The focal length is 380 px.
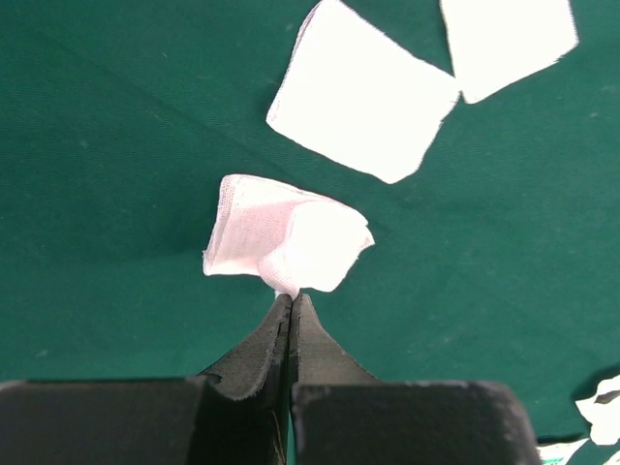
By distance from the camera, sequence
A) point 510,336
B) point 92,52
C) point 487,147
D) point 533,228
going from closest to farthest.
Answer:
point 92,52 < point 487,147 < point 533,228 < point 510,336

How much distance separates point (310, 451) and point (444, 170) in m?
0.168

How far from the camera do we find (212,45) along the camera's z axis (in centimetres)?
13.3

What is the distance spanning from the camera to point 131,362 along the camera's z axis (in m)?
0.187

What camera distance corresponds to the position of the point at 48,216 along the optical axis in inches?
5.76

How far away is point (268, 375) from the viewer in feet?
0.245

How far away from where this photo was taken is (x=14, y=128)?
0.130m

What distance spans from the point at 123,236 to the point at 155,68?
0.069 m

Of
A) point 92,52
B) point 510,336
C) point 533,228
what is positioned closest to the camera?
point 92,52

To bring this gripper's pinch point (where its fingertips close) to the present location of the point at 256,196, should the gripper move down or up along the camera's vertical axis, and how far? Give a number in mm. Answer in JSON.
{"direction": "up", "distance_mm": 41}

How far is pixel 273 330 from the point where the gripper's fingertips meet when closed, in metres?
0.046

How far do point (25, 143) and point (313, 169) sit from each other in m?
0.107

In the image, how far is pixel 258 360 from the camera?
0.083 metres

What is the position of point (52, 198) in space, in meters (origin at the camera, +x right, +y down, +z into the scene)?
(-0.101, -0.014, 0.144)

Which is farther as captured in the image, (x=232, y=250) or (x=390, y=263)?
(x=390, y=263)

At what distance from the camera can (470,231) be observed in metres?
0.200

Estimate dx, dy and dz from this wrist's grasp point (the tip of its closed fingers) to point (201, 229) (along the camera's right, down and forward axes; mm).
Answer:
(-41, -27, 16)

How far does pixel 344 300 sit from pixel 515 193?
10.6cm

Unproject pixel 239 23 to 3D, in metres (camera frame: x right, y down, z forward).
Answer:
(-0.027, -0.075, 0.132)

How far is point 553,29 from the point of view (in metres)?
0.155

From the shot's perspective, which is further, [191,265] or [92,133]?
[191,265]

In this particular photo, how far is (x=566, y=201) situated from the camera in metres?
0.208

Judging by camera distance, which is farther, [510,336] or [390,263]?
[510,336]

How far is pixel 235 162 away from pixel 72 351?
0.120 m

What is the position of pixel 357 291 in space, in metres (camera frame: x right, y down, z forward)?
(0.022, 0.029, 0.200)

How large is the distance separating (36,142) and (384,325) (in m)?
0.183

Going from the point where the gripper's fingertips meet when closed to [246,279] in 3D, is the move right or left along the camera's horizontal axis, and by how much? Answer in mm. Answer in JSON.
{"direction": "left", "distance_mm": 25}
